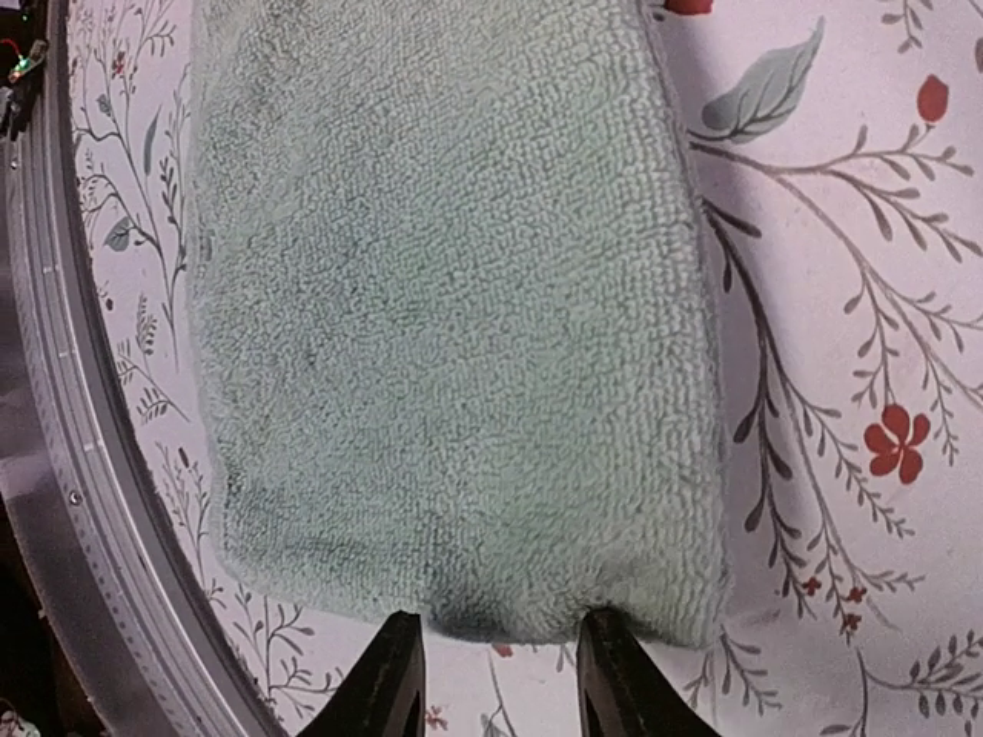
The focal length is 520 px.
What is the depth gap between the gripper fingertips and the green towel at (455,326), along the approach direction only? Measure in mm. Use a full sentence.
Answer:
The along-axis distance from the fingertips to the green towel at (455,326) works out to 29 millimeters.
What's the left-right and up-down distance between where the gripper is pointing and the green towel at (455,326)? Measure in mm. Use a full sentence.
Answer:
To center the green towel at (455,326) on the tool axis, the gripper moves 8 millimeters to the left and 52 millimeters up.
